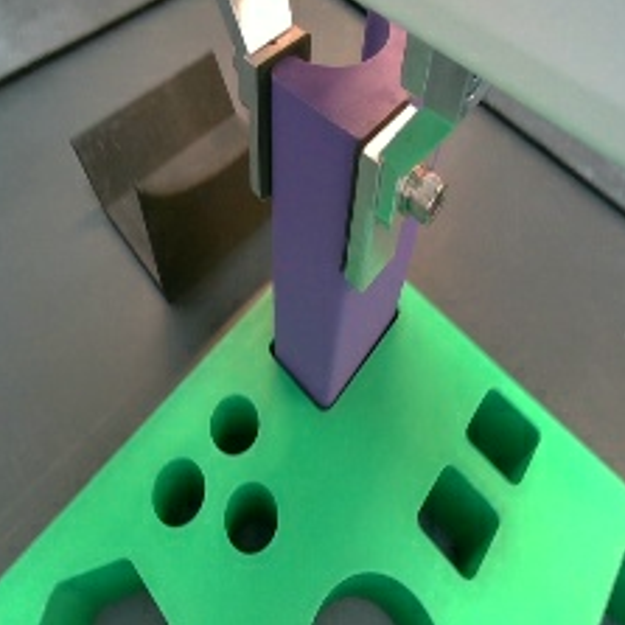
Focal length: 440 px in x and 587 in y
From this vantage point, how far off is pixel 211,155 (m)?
0.327
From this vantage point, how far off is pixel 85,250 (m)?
0.289
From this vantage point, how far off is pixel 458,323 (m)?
0.288
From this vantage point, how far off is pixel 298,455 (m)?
0.191
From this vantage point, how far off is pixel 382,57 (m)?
0.131
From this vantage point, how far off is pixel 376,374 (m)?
0.211
